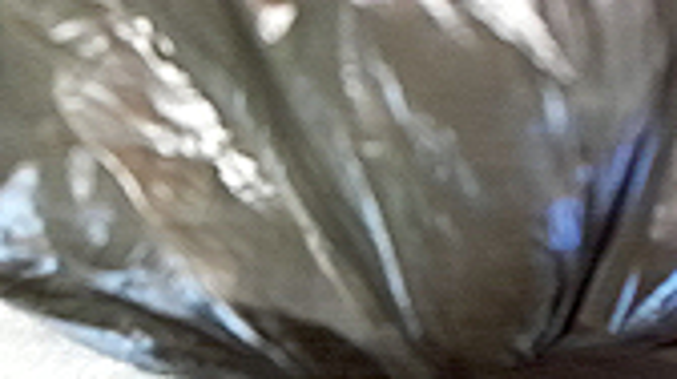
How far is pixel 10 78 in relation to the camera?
5.88 inches

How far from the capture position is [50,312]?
5.00 inches

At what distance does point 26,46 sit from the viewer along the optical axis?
0.149 m

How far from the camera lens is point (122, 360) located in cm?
13.6

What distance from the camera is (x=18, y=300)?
125mm

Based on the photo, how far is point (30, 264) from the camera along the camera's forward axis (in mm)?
127

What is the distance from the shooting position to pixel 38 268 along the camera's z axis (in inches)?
4.99

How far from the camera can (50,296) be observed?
0.127m
